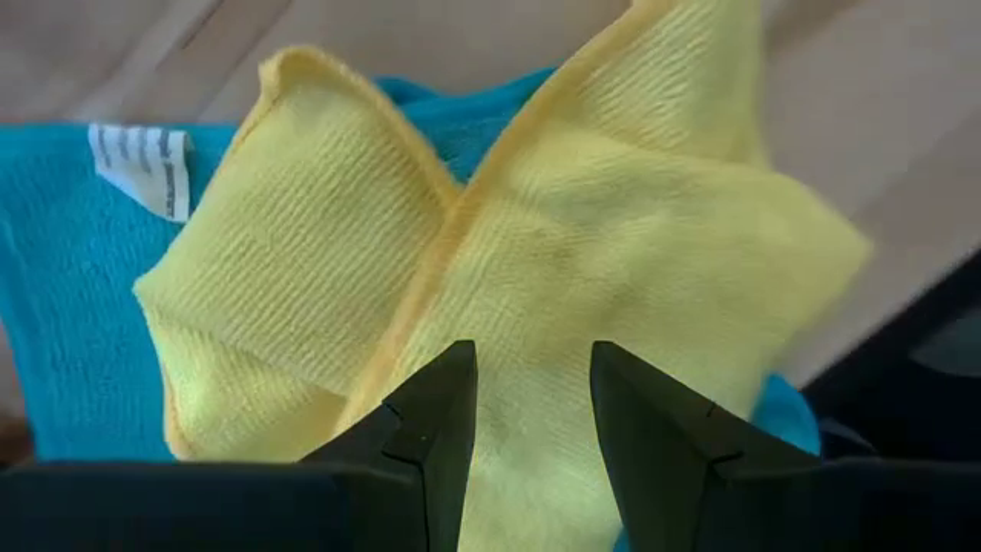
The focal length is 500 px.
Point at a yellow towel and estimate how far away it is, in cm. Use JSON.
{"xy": [506, 230], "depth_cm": 11.6}
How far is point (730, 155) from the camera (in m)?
0.125
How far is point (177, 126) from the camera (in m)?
0.126
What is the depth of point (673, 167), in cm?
11.6
